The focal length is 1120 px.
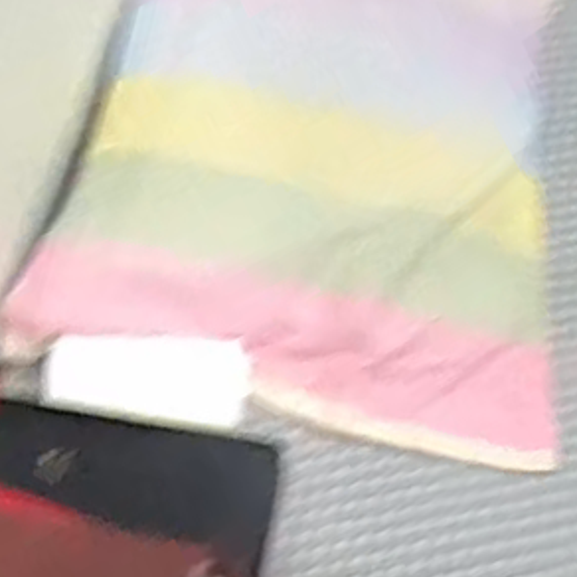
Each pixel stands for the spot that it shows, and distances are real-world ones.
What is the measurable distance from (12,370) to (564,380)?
17.03 inches

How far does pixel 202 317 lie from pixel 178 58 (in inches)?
9.83

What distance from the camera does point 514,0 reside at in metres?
1.021

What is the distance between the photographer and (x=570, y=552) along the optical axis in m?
0.822

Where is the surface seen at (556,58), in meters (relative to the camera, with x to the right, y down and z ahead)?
(0.245, -0.210, 1.029)

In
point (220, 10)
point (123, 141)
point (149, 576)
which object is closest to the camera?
point (149, 576)

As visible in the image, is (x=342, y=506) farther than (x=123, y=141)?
No

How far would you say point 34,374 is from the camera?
2.811 feet

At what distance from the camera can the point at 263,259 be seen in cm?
86.1

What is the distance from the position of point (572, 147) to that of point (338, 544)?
43.2 centimetres

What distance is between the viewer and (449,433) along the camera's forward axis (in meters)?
0.865

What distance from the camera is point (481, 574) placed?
81.2cm

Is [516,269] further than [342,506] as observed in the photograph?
Yes

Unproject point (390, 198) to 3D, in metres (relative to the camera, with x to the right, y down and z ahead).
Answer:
(0.082, -0.072, 0.899)

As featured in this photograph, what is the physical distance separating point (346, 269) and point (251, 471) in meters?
0.172

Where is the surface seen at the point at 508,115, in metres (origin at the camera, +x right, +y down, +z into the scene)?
(0.198, -0.155, 1.009)

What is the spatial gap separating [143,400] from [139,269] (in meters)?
0.103

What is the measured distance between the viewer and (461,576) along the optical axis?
2.658ft

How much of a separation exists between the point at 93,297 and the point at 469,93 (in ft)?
1.248

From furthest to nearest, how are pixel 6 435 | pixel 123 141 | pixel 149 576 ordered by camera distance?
pixel 123 141 > pixel 6 435 > pixel 149 576

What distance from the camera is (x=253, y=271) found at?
0.864 m

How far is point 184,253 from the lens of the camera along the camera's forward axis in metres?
0.868

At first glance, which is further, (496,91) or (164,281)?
(496,91)
